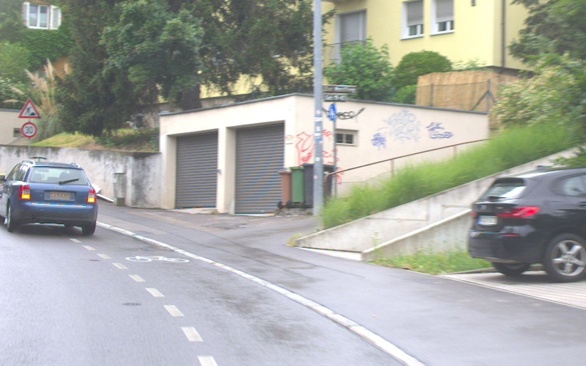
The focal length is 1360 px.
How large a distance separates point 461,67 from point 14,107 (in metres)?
25.9

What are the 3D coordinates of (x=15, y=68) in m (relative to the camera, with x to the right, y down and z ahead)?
(-13.81, -5.63, 68.04)

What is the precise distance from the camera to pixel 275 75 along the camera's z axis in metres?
48.0

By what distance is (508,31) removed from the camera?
45.7m

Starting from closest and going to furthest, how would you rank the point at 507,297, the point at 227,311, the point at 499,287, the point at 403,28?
the point at 227,311 < the point at 507,297 < the point at 499,287 < the point at 403,28

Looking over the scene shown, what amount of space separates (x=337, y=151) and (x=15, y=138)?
30.6 meters

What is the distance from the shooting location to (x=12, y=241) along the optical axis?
79.0 feet

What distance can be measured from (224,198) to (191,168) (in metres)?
2.09

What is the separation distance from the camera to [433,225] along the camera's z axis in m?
26.2

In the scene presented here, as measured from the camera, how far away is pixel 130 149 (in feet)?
133

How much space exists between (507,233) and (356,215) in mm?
9218

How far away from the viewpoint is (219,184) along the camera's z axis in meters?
37.6

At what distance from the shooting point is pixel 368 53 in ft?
140

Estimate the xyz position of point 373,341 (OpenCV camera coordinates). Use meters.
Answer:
(0.71, 1.38, 11.92)

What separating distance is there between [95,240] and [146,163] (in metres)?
13.7

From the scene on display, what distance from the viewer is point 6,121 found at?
201 ft

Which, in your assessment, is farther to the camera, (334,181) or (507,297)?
(334,181)

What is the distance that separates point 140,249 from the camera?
23841mm

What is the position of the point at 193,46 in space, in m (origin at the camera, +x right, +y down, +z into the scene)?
(-2.98, -4.06, 40.79)

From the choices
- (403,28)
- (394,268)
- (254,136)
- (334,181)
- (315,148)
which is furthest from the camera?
(403,28)

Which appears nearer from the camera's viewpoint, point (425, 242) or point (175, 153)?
point (425, 242)

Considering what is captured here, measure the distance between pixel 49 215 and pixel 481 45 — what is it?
77.9 feet

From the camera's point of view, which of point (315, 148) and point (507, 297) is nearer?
point (507, 297)
